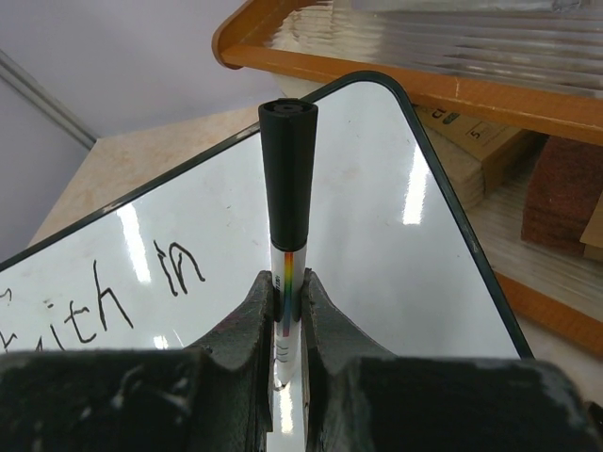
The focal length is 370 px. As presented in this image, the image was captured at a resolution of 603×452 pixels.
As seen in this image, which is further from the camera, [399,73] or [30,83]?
[30,83]

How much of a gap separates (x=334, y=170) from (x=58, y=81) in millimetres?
700

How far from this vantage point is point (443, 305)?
0.184 m

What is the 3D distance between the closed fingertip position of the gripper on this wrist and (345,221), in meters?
0.061

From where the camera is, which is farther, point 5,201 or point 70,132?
point 70,132

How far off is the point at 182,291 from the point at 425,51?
243 mm

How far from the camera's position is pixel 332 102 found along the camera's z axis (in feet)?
0.660

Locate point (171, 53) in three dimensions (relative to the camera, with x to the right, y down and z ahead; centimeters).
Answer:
(-19.6, -26.5, 55.1)

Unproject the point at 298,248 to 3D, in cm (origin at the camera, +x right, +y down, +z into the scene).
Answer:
(-0.1, 0.6, 10.8)

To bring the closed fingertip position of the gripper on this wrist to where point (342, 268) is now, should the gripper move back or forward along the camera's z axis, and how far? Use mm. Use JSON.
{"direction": "forward", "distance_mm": 49}

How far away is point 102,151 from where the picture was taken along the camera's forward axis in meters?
0.729

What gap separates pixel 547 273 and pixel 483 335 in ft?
0.446

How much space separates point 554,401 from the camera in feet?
0.103

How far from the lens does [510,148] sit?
28.0cm

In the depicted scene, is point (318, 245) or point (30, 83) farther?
point (30, 83)

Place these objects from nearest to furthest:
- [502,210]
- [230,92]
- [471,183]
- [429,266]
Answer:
[429,266]
[471,183]
[502,210]
[230,92]

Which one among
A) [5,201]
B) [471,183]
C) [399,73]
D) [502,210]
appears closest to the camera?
[399,73]

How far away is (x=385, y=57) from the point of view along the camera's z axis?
28.3 cm

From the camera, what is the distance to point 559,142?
0.831 feet

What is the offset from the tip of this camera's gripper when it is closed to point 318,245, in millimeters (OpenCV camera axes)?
(13, -11, 52)

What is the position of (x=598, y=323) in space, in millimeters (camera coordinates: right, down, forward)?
(190, 60, 233)

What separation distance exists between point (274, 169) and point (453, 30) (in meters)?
0.237

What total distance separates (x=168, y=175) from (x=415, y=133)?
147mm

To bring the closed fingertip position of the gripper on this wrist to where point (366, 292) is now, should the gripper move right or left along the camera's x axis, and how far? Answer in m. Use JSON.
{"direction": "right", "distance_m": 0.038}

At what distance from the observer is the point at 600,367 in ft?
0.768

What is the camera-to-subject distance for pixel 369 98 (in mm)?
196

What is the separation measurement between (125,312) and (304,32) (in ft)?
0.900
